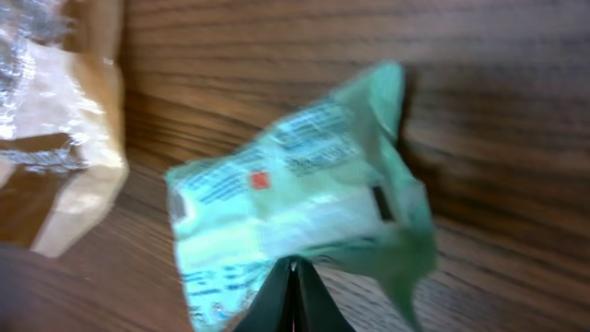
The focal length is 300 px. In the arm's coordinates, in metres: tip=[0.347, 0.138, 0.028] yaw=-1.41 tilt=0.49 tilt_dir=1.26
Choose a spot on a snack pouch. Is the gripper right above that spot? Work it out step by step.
Snack pouch: pixel (314, 195)
Spot straight below the gripper: (330, 229)
Error right in the image ≈ 0.006 m (measured in the arm's xy plane; from this camera angle, the point appears left of the landing spot)
Error up in the image ≈ 0.026 m
Image right, in the arm's axes = (cos(yaw), sin(yaw)) = (cos(-1.41), sin(-1.41)) = (0.160, -0.987)
Image up, in the arm's axes = (-sin(yaw), cos(yaw)) = (0.987, 0.160)
Move = error right · image right + error up · image up = 0.006 · (0.160, -0.987) + 0.026 · (0.987, 0.160) = (0.027, -0.002) m
Goal = tip + move = (0.347, 0.138) + (0.027, -0.002) = (0.374, 0.136) m
Distance to move = √(0.027² + (-0.002)²) = 0.027 m
Lined up (within 0.02 m)? 0.027 ≥ 0.02, so no
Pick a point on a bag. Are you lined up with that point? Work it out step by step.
Bag: pixel (62, 160)
Spot straight below the gripper: (330, 229)
Error right in the image ≈ -0.141 m
Error up in the image ≈ 0.023 m
Image right, in the arm's axes = (cos(yaw), sin(yaw)) = (cos(-1.41), sin(-1.41)) = (0.160, -0.987)
Image up, in the arm's axes = (-sin(yaw), cos(yaw)) = (0.987, 0.160)
Move = error right · image right + error up · image up = -0.141 · (0.160, -0.987) + 0.023 · (0.987, 0.160) = (0.000, 0.143) m
Goal = tip + move = (0.347, 0.138) + (0.000, 0.143) = (0.347, 0.281) m
Distance to move = √(0.000² + 0.143²) = 0.143 m
Lined up (within 0.02 m)? 0.143 ≥ 0.02, so no
